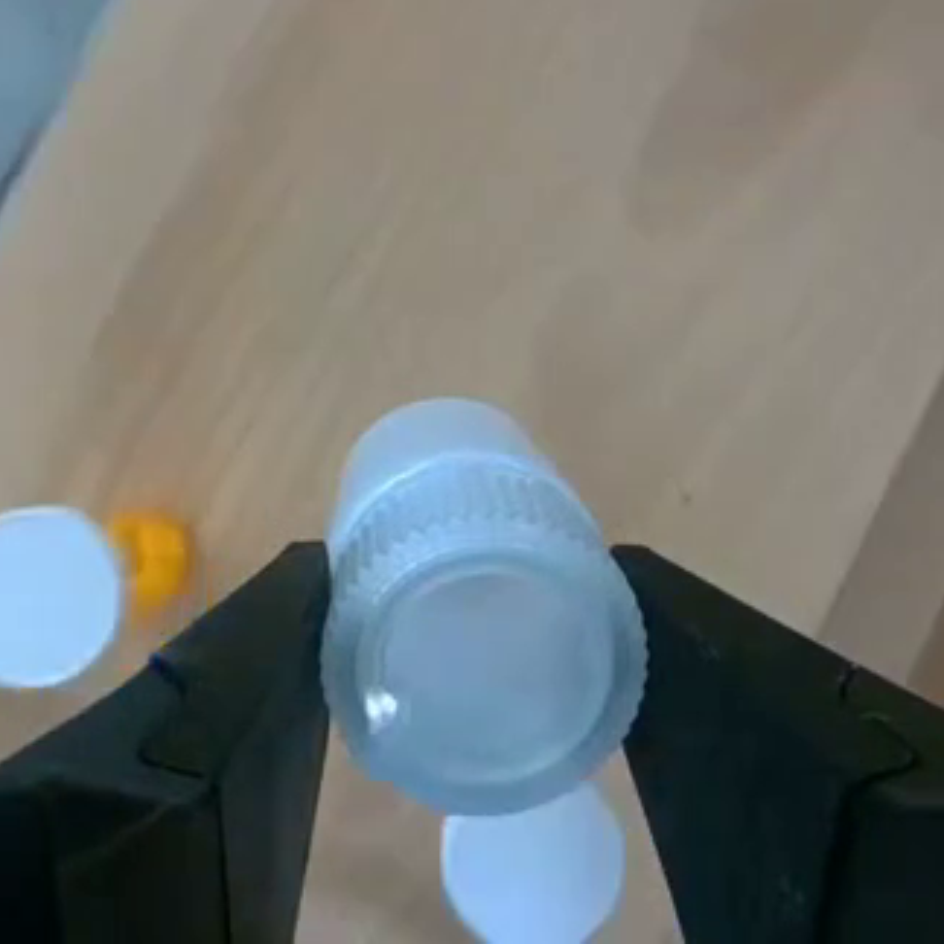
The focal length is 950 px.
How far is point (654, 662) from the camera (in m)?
0.088
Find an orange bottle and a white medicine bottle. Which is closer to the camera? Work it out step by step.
Orange bottle: pixel (39, 595), depth ~ 13.9 cm
White medicine bottle: pixel (476, 622), depth ~ 8.9 cm
Depths: 8.9 < 13.9
Answer: white medicine bottle
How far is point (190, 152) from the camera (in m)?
0.204
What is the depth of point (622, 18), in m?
0.202
